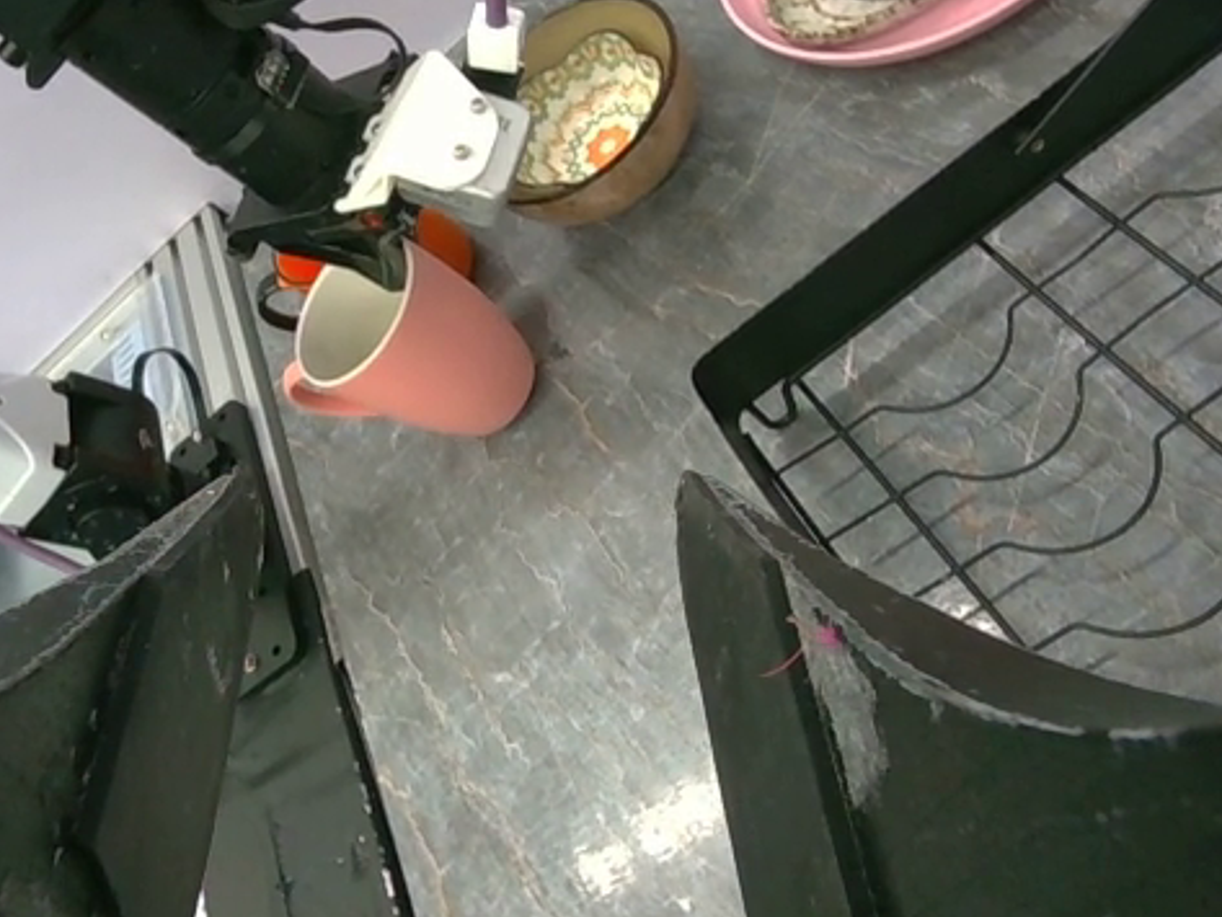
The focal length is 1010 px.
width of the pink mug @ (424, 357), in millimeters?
approximately 80 mm
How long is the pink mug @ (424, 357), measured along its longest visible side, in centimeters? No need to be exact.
approximately 12 cm
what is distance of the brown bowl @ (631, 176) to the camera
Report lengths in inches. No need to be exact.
approximately 20 in
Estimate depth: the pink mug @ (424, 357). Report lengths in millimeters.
approximately 469 mm
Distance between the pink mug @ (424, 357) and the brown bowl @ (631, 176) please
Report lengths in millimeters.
approximately 139 mm
